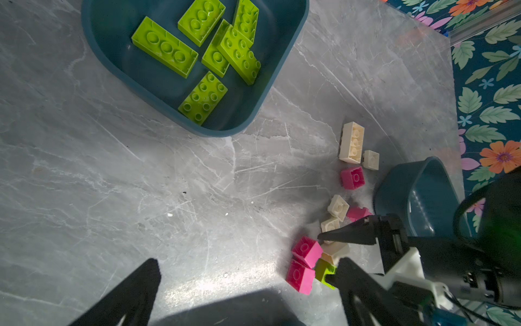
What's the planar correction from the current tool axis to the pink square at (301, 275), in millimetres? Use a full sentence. Aligning the claw with the pink square at (301, 275) in gripper coordinates takes 73 mm right and 160 mm down.
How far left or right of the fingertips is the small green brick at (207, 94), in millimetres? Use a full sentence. In the left-right direction, the small green brick at (207, 94) is displaced from the claw by 52 mm left.
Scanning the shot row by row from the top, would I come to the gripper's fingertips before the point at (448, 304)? Yes.
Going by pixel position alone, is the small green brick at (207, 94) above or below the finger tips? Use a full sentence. The small green brick at (207, 94) appears above the finger tips in the frame.
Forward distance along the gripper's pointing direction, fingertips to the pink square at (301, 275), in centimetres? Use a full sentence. Projected onto the approach axis, the distance from the fingertips to the pink square at (301, 275) comes to 10.3 cm.
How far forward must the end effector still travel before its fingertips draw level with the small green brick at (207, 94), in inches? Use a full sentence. Projected onto the approach axis, the distance from the fingertips to the small green brick at (207, 94) comes to 7.1 in.
